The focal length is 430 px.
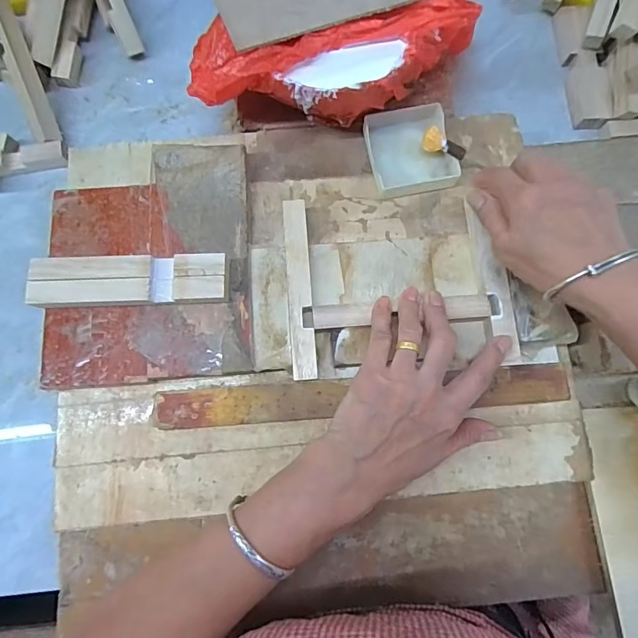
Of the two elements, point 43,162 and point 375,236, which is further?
point 43,162

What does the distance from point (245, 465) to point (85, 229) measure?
235 mm

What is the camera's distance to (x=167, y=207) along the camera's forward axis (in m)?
0.364

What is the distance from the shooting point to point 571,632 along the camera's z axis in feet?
1.412

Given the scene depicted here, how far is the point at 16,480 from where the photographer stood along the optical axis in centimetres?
36.8

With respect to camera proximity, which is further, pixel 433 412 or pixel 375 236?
pixel 375 236

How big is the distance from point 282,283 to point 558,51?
0.412m

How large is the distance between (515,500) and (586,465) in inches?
2.40

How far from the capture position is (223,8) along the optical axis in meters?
0.337

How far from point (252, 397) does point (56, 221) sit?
0.736 feet

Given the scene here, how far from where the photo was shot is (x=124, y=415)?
1.131ft

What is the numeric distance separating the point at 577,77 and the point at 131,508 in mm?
590

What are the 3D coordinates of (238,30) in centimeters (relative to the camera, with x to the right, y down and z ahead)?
(-6.2, -22.1, 32.9)

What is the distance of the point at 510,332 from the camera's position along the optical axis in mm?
335

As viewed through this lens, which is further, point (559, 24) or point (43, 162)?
point (559, 24)

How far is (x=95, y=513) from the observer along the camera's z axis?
0.327m

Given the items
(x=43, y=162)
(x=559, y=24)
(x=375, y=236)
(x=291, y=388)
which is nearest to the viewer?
(x=291, y=388)

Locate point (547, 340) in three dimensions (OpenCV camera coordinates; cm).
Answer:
(17.6, 1.7, 33.3)

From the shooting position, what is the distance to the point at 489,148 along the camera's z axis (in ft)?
1.303

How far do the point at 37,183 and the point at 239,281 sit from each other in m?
0.256

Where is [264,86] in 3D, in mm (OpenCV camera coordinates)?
(-45, -191, 354)

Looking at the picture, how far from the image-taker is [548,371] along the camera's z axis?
0.333 metres

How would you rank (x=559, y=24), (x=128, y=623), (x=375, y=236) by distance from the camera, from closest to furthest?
(x=128, y=623), (x=375, y=236), (x=559, y=24)
